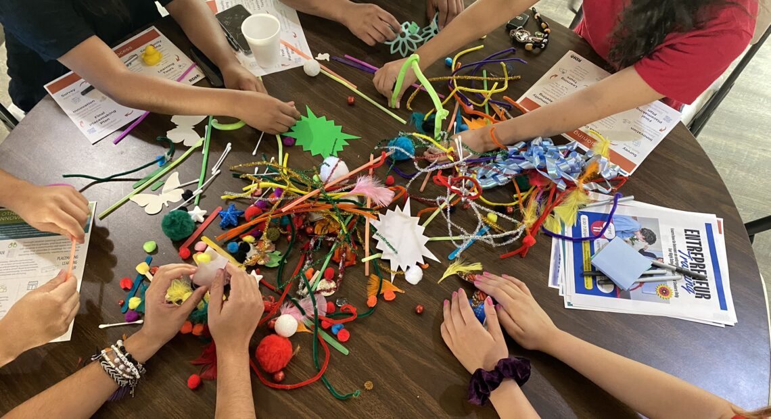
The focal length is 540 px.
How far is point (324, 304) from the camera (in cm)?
86.5
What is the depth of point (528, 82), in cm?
110.8
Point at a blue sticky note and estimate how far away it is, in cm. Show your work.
Pixel: (621, 263)
Endpoints: (596, 253), (644, 271)
Apparent size = sqrt((644 - 596)**2 + (271 - 253)**2) = 51 px
Real size ~ 8.6 cm
Depth = focal length * real size / apparent size = 540 * 8.6 / 51 = 91.1 cm
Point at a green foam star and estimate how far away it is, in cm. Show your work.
Pixel: (319, 135)
Endpoints: (292, 126), (347, 144)
Apparent size = sqrt((347 - 292)**2 + (144 - 126)**2) = 58 px
Real size ~ 10.9 cm
Depth = focal length * real size / apparent size = 540 * 10.9 / 58 = 101.5 cm
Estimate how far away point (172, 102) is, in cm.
99.5
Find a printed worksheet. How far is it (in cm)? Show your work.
Pixel: (614, 128)
Endpoints: (541, 77), (657, 144)
Apparent size = sqrt((657 - 541)**2 + (144 - 77)**2) = 134 px
Real size ~ 26.5 cm
Depth = focal length * real size / apparent size = 540 * 26.5 / 134 = 106.8 cm
